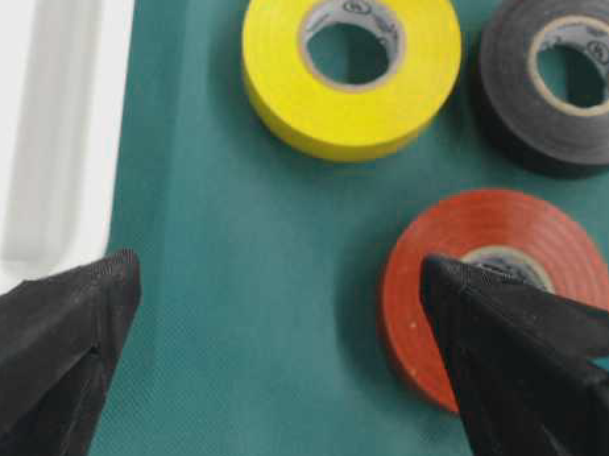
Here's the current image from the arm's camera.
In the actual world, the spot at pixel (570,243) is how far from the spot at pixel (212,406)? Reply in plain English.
It comes to 12.7 cm.
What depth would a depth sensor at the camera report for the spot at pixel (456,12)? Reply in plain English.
Maybe 31.4 cm.
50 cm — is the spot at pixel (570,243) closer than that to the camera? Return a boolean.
true
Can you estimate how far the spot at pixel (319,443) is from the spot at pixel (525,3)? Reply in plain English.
~16.6 cm
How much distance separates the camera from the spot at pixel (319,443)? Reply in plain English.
Roughly 27.1 cm from the viewpoint.
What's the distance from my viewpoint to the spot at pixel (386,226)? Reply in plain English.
About 29.1 cm from the camera.
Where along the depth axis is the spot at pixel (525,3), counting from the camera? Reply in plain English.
Looks like 29.7 cm.
